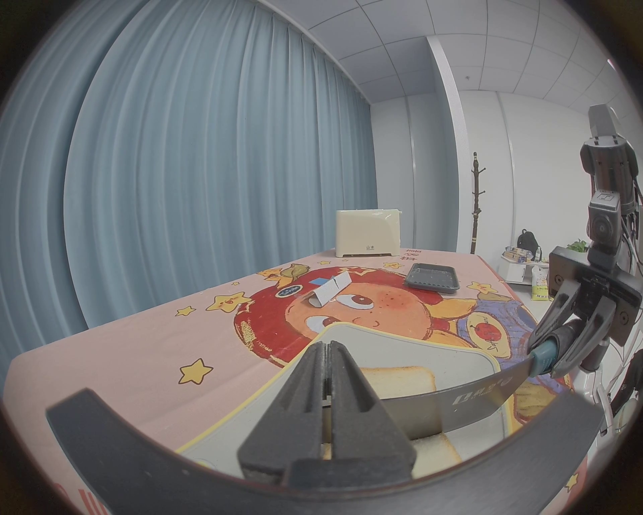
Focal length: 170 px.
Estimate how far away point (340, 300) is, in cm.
28.6
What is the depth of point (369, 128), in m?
2.329
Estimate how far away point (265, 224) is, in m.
1.055
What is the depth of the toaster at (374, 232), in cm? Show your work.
Real size ~ 22.0 cm
Edge pixels: (336, 233), (400, 232)
Size in the image = sqrt((400 - 336)**2 + (233 - 232)**2) = 64 px
Depth = focal length * real size / size in the image = 170 * 22.0 / 64 = 58.4 cm
